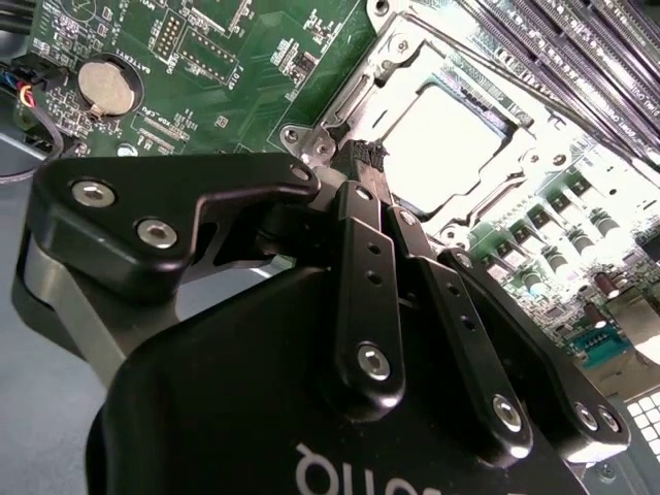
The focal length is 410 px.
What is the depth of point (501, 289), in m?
0.124
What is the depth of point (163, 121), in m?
0.162
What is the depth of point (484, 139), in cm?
15.5
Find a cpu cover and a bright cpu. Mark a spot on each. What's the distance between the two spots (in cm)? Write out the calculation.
Cpu cover: at (438, 77), depth ≈ 14.3 cm
Bright cpu: at (438, 139), depth ≈ 15.5 cm
Offset in the image plane ≈ 1.9 cm
Depth offset = 15.5 − 14.3 = 1.2 cm
Distance = √(offset in the image plane² + depth offset²) = √(1.9² + 1.2²) = 2.2 cm
